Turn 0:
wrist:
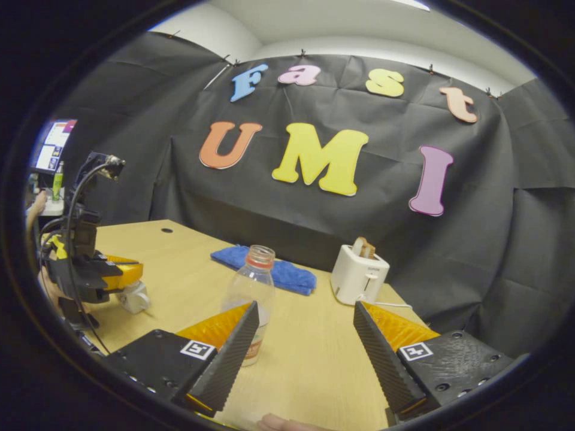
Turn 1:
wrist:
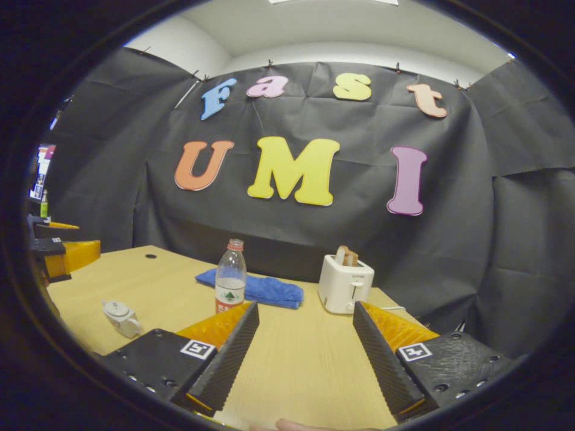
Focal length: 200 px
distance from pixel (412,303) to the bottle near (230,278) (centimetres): 73.0
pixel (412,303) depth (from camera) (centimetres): 59.2
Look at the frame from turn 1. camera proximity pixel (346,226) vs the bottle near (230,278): bottle near (230,278)
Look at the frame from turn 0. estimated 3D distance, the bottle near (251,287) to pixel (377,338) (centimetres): 14.0
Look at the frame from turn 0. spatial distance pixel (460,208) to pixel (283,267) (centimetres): 73.4
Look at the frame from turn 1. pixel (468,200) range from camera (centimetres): 51.6
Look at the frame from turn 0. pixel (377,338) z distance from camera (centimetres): 7.7
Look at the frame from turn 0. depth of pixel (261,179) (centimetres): 83.7
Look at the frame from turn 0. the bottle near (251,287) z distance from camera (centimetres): 18.7
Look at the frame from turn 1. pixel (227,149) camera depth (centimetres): 88.6
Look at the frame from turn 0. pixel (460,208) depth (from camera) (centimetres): 51.4
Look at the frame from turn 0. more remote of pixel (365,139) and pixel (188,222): pixel (188,222)
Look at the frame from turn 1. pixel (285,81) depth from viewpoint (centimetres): 85.3
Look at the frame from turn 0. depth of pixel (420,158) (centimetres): 58.3
